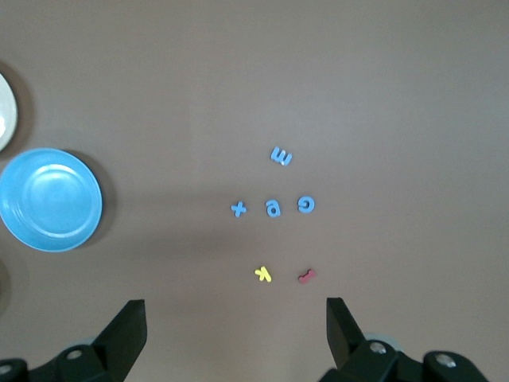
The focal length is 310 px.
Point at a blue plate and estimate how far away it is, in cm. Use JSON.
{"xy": [50, 192], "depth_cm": 59.2}
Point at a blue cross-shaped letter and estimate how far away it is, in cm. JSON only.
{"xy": [237, 208], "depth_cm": 59.9}
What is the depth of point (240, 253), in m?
0.613
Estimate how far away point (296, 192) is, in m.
0.598
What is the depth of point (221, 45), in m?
0.564
